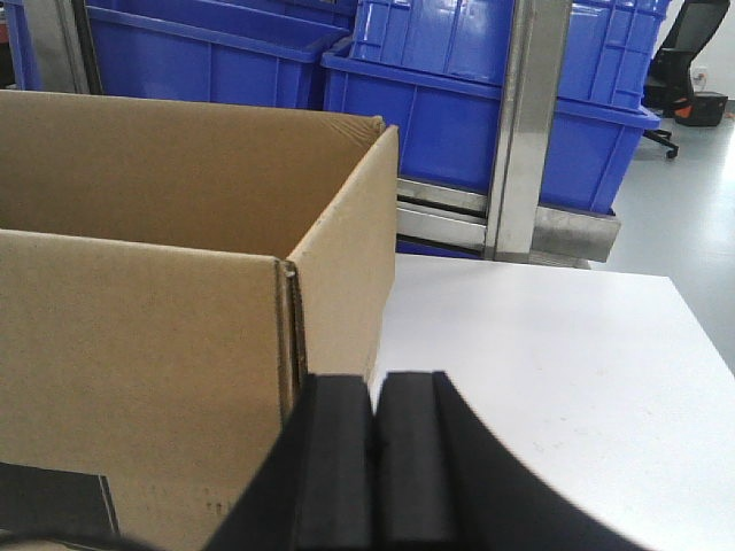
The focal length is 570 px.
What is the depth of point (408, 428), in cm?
9.0
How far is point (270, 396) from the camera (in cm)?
26.3
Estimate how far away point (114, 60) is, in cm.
85.7
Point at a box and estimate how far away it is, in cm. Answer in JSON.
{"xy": [198, 257], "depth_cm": 23.7}
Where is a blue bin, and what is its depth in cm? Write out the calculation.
Location: (195, 51)
Opposite edges: (95, 43), (318, 59)
Apparent size = sqrt((318 - 95)^2 + (59 - 43)^2) = 224 px
Physical size ≈ 33.6 cm
Depth = focal length * physical size / apparent size = 570 * 33.6 / 224 = 85.5 cm
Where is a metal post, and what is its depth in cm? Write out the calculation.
Location: (540, 20)
Opposite edges: (500, 124), (549, 132)
Apparent size = sqrt((549 - 500)^2 + (132 - 124)^2) = 50 px
Physical size ≈ 6.2 cm
Depth = focal length * physical size / apparent size = 570 * 6.2 / 50 = 70.7 cm
